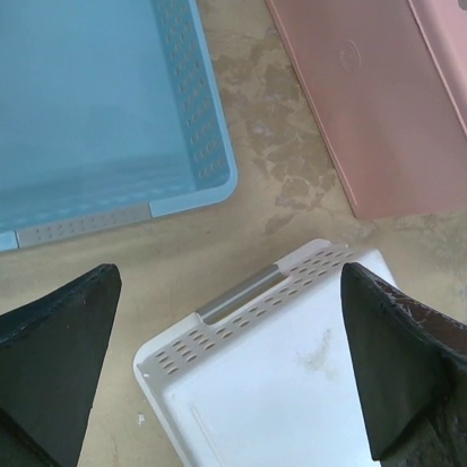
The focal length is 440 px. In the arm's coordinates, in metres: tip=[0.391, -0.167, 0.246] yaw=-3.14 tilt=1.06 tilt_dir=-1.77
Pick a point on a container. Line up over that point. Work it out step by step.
Container: pixel (249, 382)
Going straight down, the gripper lands at: (145, 281)
Offset right in the image ≈ 0.059 m
Offset up in the image ≈ -0.067 m
Image right, in the arm's axes = (cos(yaw), sin(yaw)) = (cos(-3.14), sin(-3.14)) = (-1.000, -0.002)
Image up, in the arm's axes = (-sin(yaw), cos(yaw)) = (0.002, -1.000)
Move = offset right * image right + offset up * image up = 0.059 * (-1.000, -0.002) + (-0.067) * (0.002, -1.000) = (-0.059, 0.067) m
New position = tip + move = (0.391, -0.167) + (-0.059, 0.067) = (0.332, -0.100) m
Length of the move = sqrt((-0.059)^2 + 0.067^2) = 0.089 m
Lined up to begin with (within 0.02 m)? 0.089 >= 0.02, so no
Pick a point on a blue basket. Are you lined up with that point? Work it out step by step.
Blue basket: pixel (55, 111)
Going straight down, the gripper lands at: (145, 281)
Offset right in the image ≈ -0.078 m
Offset up in the image ≈ 0.133 m
Image right, in the arm's axes = (cos(yaw), sin(yaw)) = (cos(-3.14), sin(-3.14)) = (-1.000, -0.002)
Image up, in the arm's axes = (-sin(yaw), cos(yaw)) = (0.002, -1.000)
Move = offset right * image right + offset up * image up = -0.078 * (-1.000, -0.002) + 0.133 * (0.002, -1.000) = (0.078, -0.133) m
New position = tip + move = (0.391, -0.167) + (0.078, -0.133) = (0.469, -0.300) m
Length of the move = sqrt(0.078^2 + (-0.133)^2) = 0.154 m
Lined up (within 0.02 m)? 0.154 >= 0.02, so no
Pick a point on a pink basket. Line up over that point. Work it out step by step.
Pink basket: pixel (440, 119)
Going straight down, the gripper lands at: (145, 281)
Offset right in the image ≈ 0.157 m
Offset up in the image ≈ 0.099 m
Image right, in the arm's axes = (cos(yaw), sin(yaw)) = (cos(-3.14), sin(-3.14)) = (-1.000, -0.002)
Image up, in the arm's axes = (-sin(yaw), cos(yaw)) = (0.002, -1.000)
Move = offset right * image right + offset up * image up = 0.157 * (-1.000, -0.002) + 0.099 * (0.002, -1.000) = (-0.157, -0.099) m
New position = tip + move = (0.391, -0.167) + (-0.157, -0.099) = (0.234, -0.266) m
Length of the move = sqrt((-0.157)^2 + (-0.099)^2) = 0.186 m
Lined up to begin with (within 0.02 m)? 0.186 >= 0.02, so no
